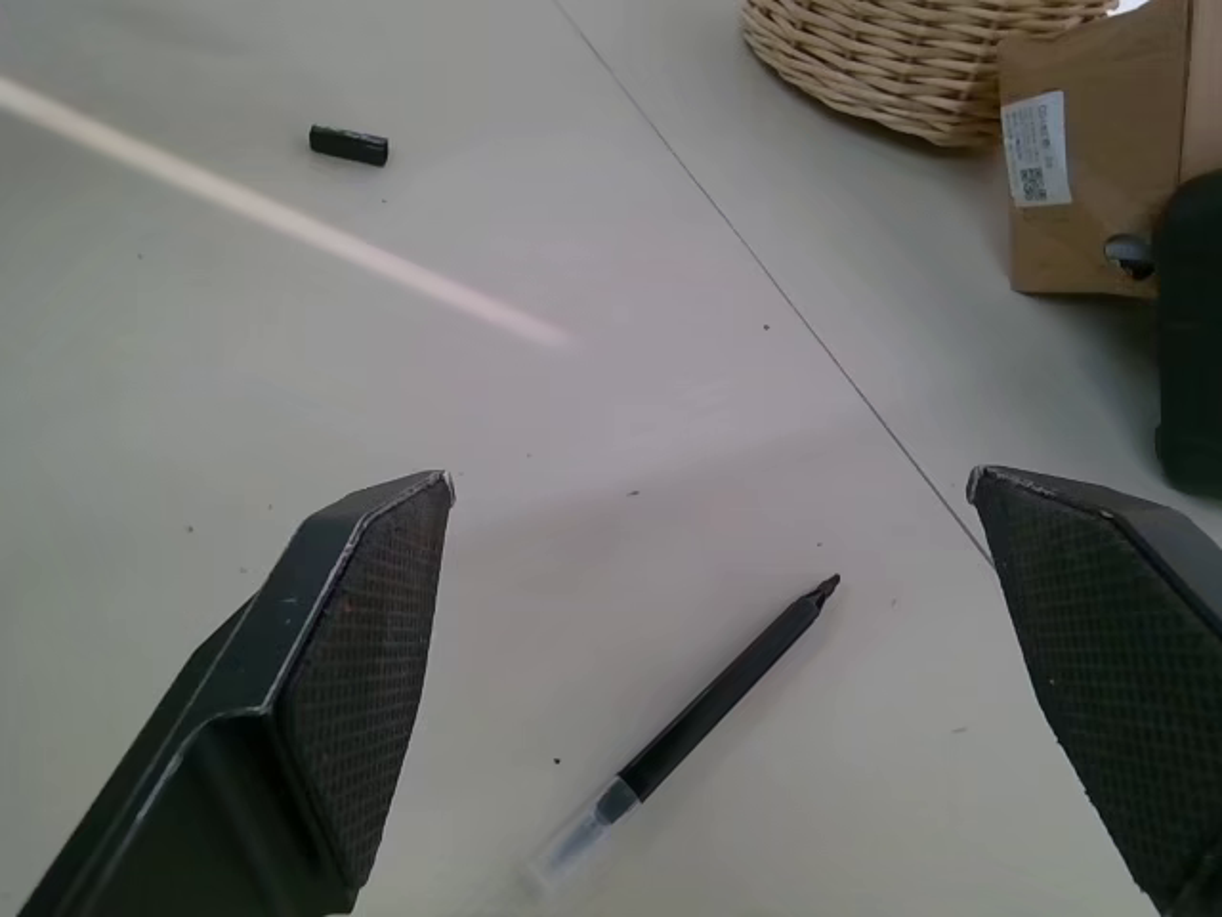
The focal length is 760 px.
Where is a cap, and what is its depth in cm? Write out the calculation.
Position in the image: (350, 142)
Opposite edges: (310, 137), (389, 153)
Size in the image = sqrt((389 - 310)^2 + (153 - 137)^2) = 81 px
Physical size: about 3.3 cm
Depth = focal length * physical size / size in the image = 760 * 3.3 / 81 = 31.0 cm
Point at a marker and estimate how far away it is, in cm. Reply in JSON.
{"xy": [709, 707], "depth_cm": 21.9}
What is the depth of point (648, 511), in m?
0.258
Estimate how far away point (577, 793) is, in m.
0.203
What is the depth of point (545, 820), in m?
0.197
